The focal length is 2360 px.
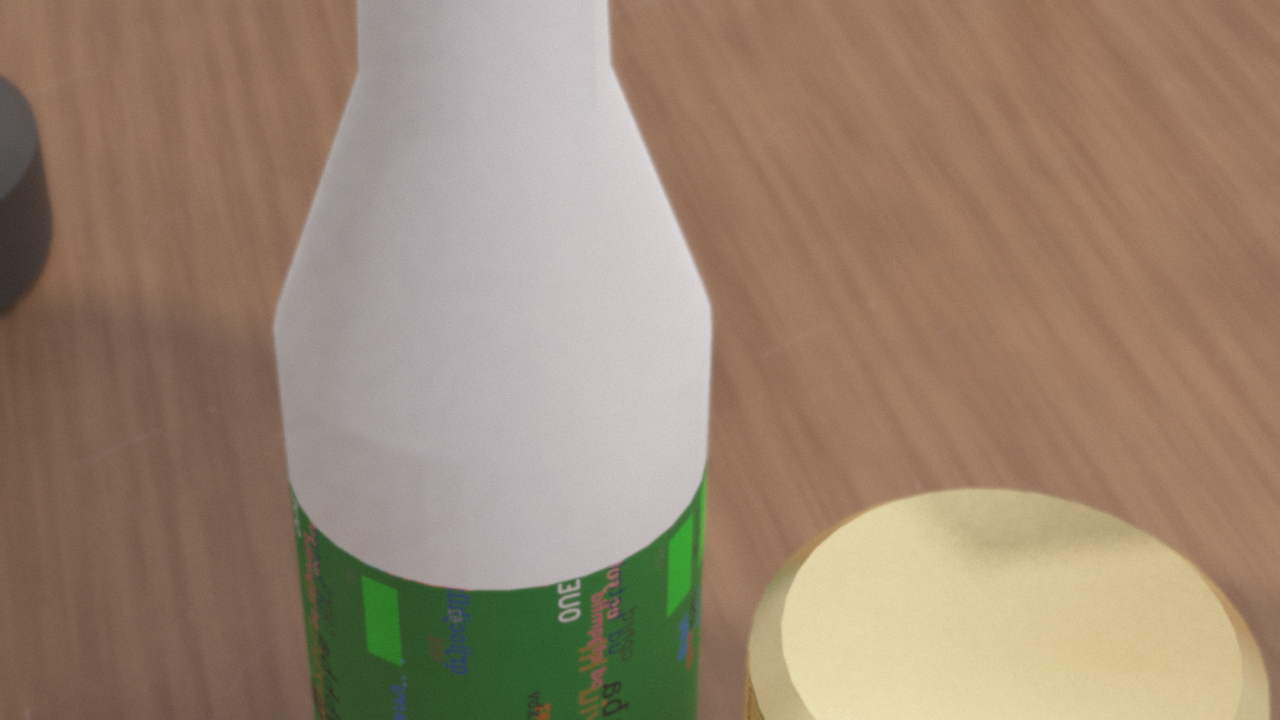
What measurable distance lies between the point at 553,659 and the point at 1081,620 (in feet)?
0.238

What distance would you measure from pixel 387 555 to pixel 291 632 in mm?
161

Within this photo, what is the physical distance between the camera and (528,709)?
0.331 meters

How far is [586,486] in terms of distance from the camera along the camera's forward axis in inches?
12.15

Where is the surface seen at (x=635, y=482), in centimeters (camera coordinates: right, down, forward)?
(-0.1, 1.6, 31.4)

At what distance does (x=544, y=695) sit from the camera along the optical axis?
330 mm

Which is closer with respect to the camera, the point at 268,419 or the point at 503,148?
the point at 503,148

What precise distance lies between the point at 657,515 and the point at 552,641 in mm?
23

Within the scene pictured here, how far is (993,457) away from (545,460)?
0.230m

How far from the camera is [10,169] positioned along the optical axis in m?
0.539

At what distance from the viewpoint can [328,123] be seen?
61.6cm

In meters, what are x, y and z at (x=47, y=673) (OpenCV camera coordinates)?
(-0.115, 0.061, 0.461)

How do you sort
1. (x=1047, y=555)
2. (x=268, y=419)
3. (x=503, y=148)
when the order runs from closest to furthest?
(x=503, y=148) < (x=1047, y=555) < (x=268, y=419)

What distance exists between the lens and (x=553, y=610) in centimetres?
32.0

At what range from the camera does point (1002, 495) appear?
32.1 centimetres

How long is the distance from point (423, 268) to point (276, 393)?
24.1 cm

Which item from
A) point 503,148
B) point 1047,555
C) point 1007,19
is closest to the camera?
point 503,148

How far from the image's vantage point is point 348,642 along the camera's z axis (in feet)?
1.093

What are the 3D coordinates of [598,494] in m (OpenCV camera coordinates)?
(-0.005, 0.018, 0.311)

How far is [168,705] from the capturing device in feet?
1.492

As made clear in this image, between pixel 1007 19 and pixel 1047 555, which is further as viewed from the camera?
pixel 1007 19

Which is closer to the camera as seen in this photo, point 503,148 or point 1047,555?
point 503,148

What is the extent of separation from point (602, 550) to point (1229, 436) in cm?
24.5
